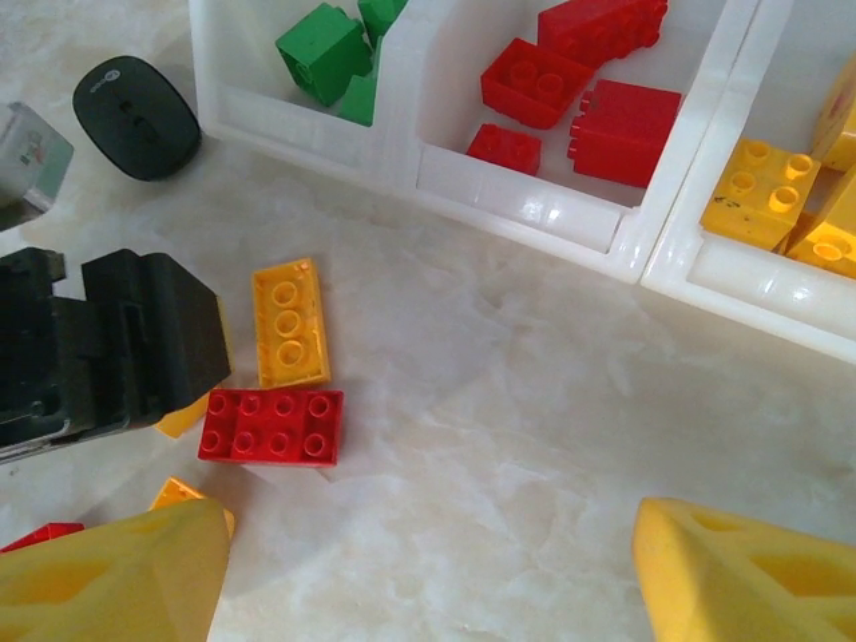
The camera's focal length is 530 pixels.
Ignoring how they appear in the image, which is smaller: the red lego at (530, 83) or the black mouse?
red lego
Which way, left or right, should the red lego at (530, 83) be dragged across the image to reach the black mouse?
left
